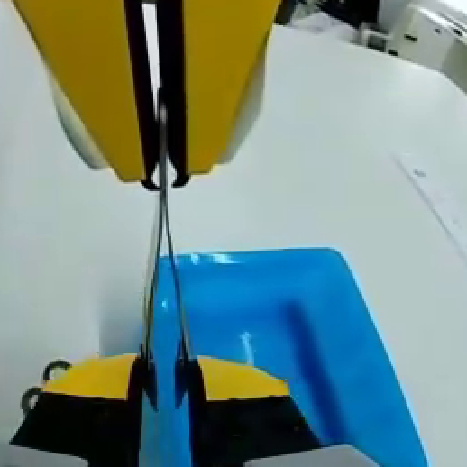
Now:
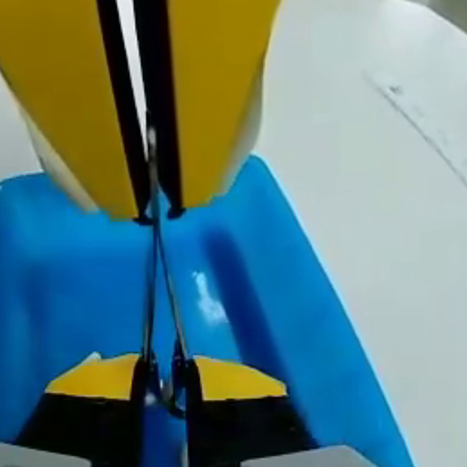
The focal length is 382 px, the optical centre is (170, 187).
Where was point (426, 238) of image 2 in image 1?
[433, 311]
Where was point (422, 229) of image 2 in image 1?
[431, 303]
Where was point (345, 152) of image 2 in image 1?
[378, 232]
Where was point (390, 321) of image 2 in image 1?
[404, 374]
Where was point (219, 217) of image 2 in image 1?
[294, 288]
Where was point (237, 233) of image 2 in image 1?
[306, 302]
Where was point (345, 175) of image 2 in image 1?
[377, 254]
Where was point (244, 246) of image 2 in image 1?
[312, 313]
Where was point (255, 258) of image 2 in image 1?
[321, 324]
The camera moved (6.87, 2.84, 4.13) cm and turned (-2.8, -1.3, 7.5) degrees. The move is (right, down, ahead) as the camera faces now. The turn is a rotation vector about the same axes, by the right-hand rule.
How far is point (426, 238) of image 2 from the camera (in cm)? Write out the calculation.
Match in image 1: (433, 311)
Lens distortion: too large to triangulate
Depth by eye ≈ 21.2 cm
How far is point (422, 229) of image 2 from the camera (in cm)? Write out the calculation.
Match in image 1: (431, 303)
Lens distortion: too large to triangulate
Depth by eye ≈ 21.8 cm
